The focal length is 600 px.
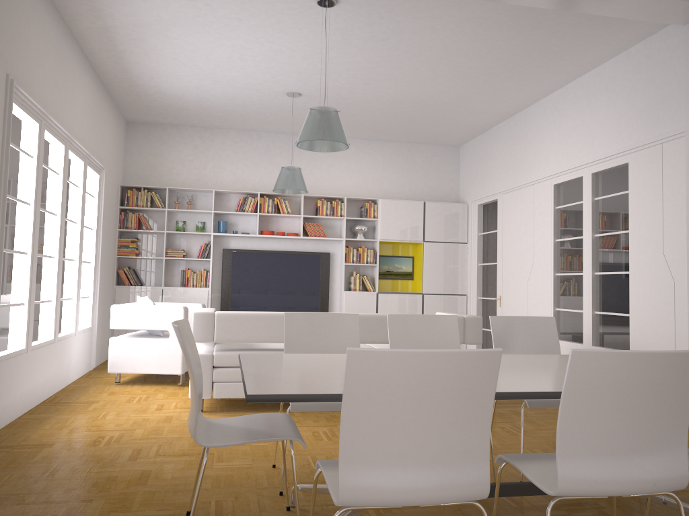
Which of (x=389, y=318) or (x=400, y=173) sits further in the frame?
(x=400, y=173)

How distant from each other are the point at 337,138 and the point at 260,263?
4.69 meters

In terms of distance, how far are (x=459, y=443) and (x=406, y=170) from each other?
8.32 m

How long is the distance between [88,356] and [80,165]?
7.43ft

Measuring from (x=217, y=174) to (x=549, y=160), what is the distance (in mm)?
4905

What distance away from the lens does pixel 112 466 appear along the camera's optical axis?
3.52m

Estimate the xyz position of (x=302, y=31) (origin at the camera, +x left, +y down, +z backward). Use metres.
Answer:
(0.40, -2.03, -5.66)

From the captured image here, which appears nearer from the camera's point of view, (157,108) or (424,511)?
(424,511)

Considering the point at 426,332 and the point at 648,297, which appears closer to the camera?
the point at 426,332

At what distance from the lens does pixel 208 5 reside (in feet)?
17.0

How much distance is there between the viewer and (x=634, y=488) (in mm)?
1886

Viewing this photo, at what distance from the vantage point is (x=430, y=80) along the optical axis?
6.90 m

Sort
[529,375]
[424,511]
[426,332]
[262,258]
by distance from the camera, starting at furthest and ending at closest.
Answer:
[262,258] > [426,332] > [424,511] > [529,375]

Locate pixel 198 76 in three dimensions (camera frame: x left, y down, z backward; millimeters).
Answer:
(1709, -1979, -6966)

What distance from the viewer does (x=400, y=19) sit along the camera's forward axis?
17.5 feet

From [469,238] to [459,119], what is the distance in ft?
6.62

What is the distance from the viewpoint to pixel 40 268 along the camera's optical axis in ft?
17.3

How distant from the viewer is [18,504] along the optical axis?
2891mm

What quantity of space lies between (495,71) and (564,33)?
1091 millimetres

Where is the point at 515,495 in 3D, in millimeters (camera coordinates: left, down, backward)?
(-807, 1185, -2823)

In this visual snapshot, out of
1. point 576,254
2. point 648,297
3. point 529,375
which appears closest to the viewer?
point 529,375

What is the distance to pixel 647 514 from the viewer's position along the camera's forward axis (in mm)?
2380

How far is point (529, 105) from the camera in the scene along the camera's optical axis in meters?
7.73
